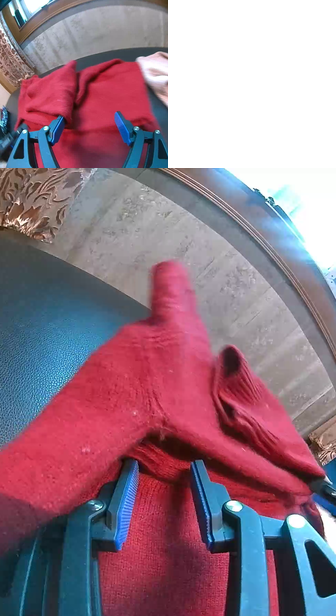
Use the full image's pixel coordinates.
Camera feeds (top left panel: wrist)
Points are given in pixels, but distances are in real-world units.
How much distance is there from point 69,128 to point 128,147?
11.2 centimetres

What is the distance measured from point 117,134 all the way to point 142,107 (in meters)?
0.064

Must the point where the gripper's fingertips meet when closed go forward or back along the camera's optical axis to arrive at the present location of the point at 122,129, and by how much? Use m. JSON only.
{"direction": "back", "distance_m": 0.049}

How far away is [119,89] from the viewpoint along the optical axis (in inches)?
5.82

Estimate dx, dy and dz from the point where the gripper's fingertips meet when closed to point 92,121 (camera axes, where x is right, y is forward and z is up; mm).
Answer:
(1, 1, -19)

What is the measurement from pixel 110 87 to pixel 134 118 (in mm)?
80

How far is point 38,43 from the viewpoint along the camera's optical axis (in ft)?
1.629

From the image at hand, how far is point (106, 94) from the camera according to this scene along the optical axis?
0.499ft

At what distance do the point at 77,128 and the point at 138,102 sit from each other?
12.0cm

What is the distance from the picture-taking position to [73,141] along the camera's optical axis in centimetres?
11.9

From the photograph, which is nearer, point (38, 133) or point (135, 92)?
point (38, 133)

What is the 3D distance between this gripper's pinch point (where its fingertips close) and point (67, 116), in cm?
4.0

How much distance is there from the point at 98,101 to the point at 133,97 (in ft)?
0.225

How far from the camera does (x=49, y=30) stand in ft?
1.418

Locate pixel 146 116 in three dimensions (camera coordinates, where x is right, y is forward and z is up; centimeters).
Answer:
(10.2, 9.4, -5.2)

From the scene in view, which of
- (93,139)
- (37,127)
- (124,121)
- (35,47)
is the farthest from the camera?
(35,47)

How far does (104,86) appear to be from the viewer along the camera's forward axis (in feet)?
0.534

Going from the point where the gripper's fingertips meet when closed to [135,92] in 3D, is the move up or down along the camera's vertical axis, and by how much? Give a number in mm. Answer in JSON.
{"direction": "up", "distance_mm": 30}

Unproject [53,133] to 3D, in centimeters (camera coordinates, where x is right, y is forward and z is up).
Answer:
(-3.2, 6.7, -5.0)

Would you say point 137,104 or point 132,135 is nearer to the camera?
point 132,135

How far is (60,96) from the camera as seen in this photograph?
13.1cm

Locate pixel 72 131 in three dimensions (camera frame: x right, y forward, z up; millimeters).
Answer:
(-24, 132, -88)

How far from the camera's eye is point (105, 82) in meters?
0.169

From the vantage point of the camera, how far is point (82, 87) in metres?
0.167

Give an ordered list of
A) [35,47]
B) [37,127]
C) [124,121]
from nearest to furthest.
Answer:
[124,121]
[37,127]
[35,47]

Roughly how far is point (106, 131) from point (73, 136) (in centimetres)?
6.2

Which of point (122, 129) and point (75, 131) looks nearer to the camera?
point (122, 129)
